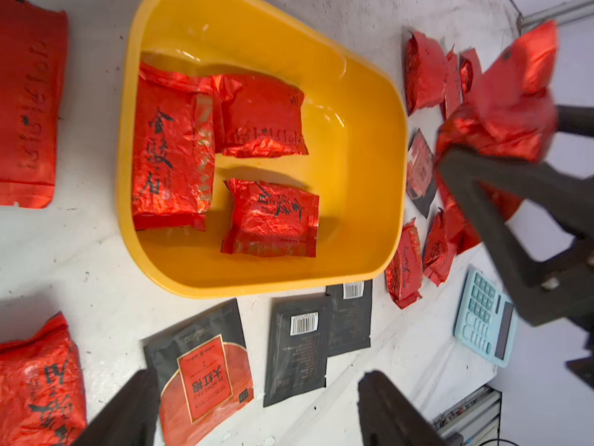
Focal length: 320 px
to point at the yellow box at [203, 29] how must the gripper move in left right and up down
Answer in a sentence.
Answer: Shift it 3.8 cm to the left and 9.3 cm up.
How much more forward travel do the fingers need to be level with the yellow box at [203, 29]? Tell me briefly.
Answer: 16.8 cm ahead.
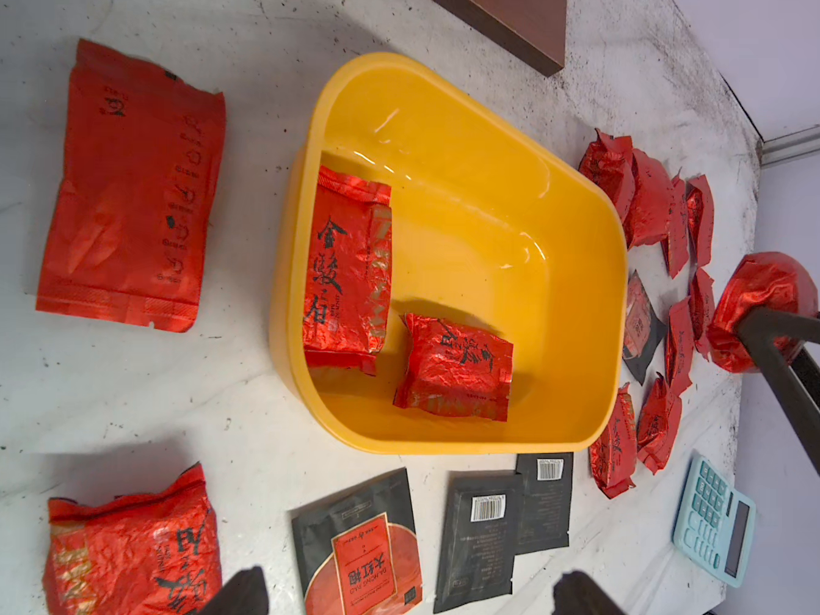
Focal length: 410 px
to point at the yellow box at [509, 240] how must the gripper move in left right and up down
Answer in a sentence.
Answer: Shift it 7.1 cm to the right and 2.3 cm up.
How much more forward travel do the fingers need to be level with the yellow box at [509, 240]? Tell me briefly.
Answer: 25.8 cm ahead.
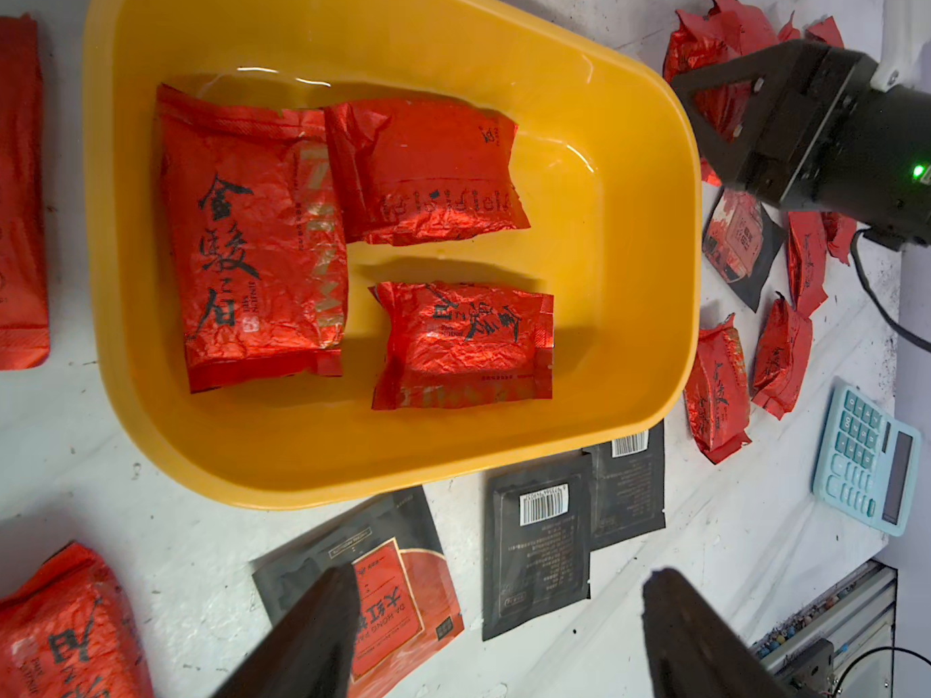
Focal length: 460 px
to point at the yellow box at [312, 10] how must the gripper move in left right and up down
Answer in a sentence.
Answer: Shift it 6.7 cm to the left and 11.1 cm up.
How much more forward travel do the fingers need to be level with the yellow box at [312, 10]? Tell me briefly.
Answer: 12.7 cm ahead.
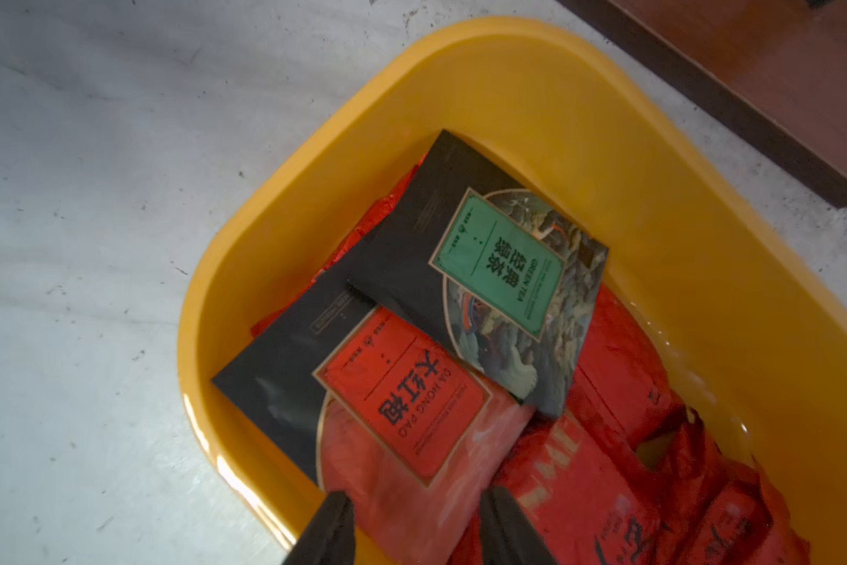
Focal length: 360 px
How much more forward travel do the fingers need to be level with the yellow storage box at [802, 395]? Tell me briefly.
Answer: 4.7 cm ahead.
